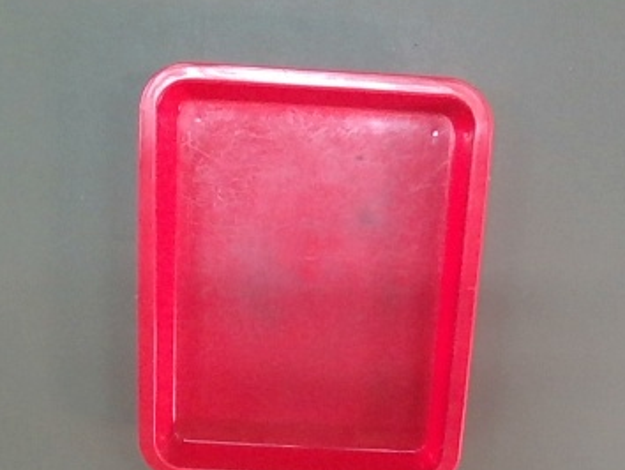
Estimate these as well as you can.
Input: More than 1 m between the camera and the point at (x=348, y=53)? Write 1 for yes and 0 for no.
Output: 0
Input: What is the distance between the camera and the point at (x=353, y=405)? Roughly is fine.
Output: About 0.57 m.
Input: How much distance separates the camera from the red tray near (x=308, y=274)? Roughly is fine.
Output: About 0.56 m.
Input: Compute the depth of the point at (x=230, y=237) in camera coordinates. Roughly is fine.
Output: About 0.56 m.
Input: what depth is the point at (x=97, y=27) at
Roughly is fine.
Output: About 0.55 m.
Input: does the point at (x=295, y=16) exceed 0.4 m in distance from the camera
Write 1 for yes and 0 for no.
Output: 1
Input: Taking depth into account, what's the distance between the point at (x=348, y=53) and the red tray near (x=308, y=274)? Roughly is fine.
Output: About 0.18 m.
Input: Tell me how far it is between the point at (x=230, y=237) and the point at (x=353, y=405). Roughly is fine.
Output: About 0.18 m.
